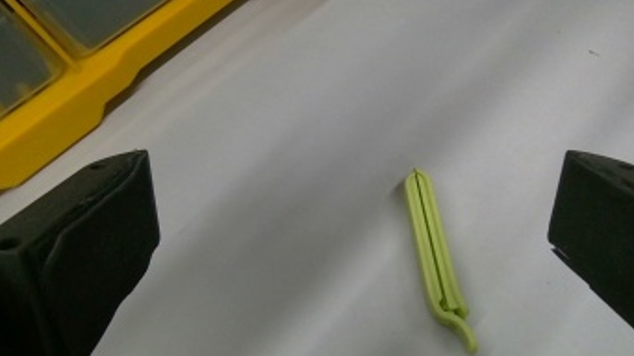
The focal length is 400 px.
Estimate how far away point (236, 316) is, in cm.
15.2
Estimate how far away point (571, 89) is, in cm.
18.0
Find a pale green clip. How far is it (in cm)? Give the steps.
Position in the image: (447, 305)
Edges: (410, 175), (456, 333)
Size in the image = √((456 − 410)² + (333 − 175)²) = 165 px
Real size ≈ 6.0 cm
Distance = focal length × real size ÷ size in the image = 400 × 6.0 ÷ 165 = 14.5 cm
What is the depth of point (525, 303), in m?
0.14
